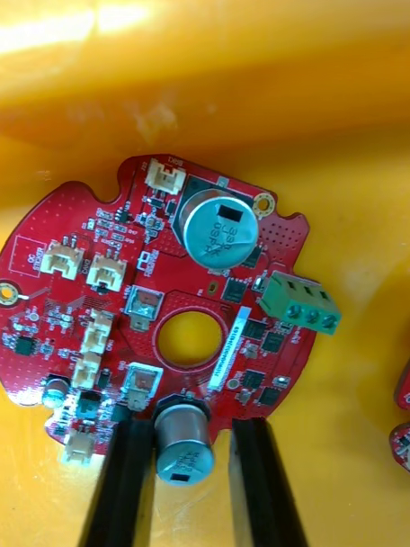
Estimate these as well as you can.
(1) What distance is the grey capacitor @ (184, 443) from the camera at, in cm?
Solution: 9.4 centimetres
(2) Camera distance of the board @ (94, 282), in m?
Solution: 0.083 metres
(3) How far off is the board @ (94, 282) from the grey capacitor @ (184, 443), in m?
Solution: 0.049 metres
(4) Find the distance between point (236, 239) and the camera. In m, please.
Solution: 0.075 metres
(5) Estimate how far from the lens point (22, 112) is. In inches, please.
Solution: 3.2 inches
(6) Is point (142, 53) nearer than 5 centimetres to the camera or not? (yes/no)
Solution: no
